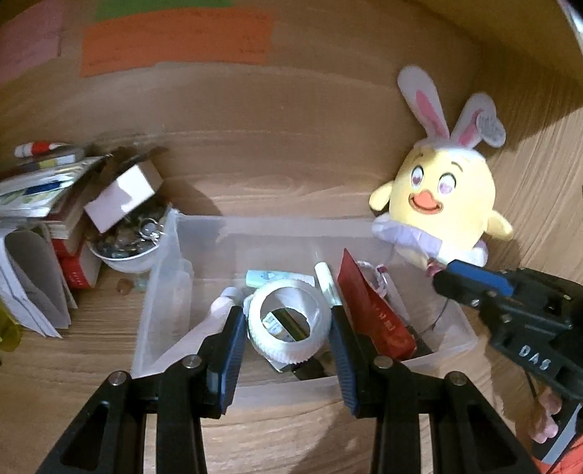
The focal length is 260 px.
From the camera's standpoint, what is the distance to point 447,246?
0.253 meters

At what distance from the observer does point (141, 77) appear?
7.61 inches

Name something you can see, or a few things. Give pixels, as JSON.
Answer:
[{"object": "white ring", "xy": [289, 321]}]

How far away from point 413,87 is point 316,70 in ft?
0.429

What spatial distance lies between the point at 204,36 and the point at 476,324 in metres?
0.477

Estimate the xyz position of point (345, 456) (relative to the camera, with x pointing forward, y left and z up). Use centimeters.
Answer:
(14.6, -4.5, -17.6)

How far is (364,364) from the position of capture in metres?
0.074

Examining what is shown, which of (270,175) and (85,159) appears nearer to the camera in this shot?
(85,159)

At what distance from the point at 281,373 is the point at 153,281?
0.429 feet

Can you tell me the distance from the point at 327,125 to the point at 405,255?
186 mm

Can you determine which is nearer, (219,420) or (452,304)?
(219,420)

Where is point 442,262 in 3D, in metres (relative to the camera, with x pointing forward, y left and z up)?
(0.256, -0.173, -0.027)

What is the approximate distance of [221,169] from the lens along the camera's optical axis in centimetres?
29.5

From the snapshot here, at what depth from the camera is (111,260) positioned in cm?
19.8

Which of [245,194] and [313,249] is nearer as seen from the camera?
[313,249]

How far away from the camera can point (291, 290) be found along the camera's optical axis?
13.0 cm

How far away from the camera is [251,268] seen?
0.932 feet

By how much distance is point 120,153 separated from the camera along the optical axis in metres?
0.201
